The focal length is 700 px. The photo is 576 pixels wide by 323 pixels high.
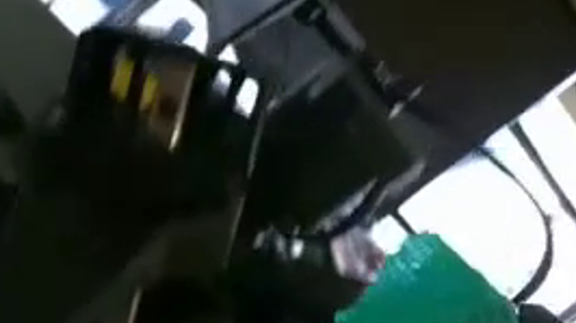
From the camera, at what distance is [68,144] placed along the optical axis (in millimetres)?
212

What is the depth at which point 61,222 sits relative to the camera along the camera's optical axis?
0.19m

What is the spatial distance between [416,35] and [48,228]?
3.29 meters

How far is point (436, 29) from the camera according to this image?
10.957ft

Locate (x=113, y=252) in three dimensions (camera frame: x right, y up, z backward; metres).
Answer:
(-0.043, -0.024, -0.191)

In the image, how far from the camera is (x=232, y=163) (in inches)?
8.84

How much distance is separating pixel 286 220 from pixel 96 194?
0.369ft

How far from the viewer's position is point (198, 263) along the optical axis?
21.1 cm

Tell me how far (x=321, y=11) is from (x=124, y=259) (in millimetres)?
1181

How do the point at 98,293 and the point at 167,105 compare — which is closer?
the point at 98,293

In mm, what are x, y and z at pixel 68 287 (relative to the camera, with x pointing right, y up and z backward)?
(-50, -30, -177)

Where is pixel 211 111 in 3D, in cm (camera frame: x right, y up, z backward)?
(-2.2, 1.5, -22.8)

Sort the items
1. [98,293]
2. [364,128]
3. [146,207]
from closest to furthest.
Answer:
[98,293] → [146,207] → [364,128]

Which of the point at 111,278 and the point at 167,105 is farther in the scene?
the point at 167,105

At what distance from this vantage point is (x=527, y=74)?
343.4cm

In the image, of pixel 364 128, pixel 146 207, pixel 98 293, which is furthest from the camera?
pixel 364 128

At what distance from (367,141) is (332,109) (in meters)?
0.02

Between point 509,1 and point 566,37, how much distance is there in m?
0.36

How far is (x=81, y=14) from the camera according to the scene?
3369 mm

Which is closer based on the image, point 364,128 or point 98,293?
point 98,293

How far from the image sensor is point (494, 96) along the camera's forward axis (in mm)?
3467

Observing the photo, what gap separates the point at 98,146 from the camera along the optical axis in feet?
0.70

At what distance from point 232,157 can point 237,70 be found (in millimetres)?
28
